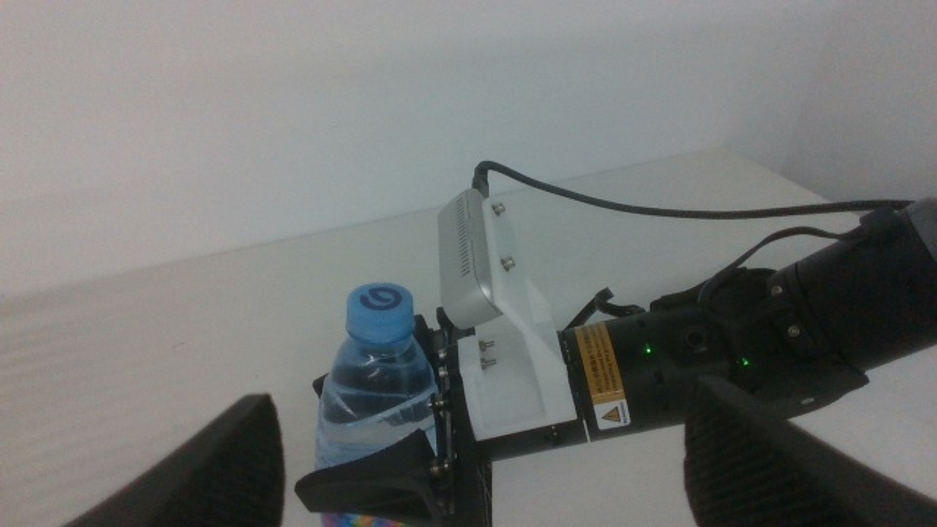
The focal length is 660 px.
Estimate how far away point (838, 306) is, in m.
0.277
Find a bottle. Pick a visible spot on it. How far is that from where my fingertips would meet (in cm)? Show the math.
Where the fingertips would meet: pixel (491, 436), depth ≈ 11.9 cm
Bottle: pixel (378, 388), depth ≈ 31.4 cm
Forward = object depth − fingertip depth = 31.4 − 11.9 = 19.5 cm
Right of the fingertips ≈ -4.7 cm
Down from the fingertips ≈ 2.8 cm
Distance = √(forward² + right² + down²) = √(19.5² + (-4.7)² + 2.8²) = 20.3 cm
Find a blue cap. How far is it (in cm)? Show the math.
Position in the image: (378, 322)
Edges: (347, 313), (412, 313)
Size in the image = 412 − 347 = 65 px
Real size ≈ 3.1 cm
Depth = focal length × real size / size in the image = 660 × 3.1 / 65 = 31.5 cm
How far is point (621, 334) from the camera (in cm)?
30.6
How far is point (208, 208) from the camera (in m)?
0.606
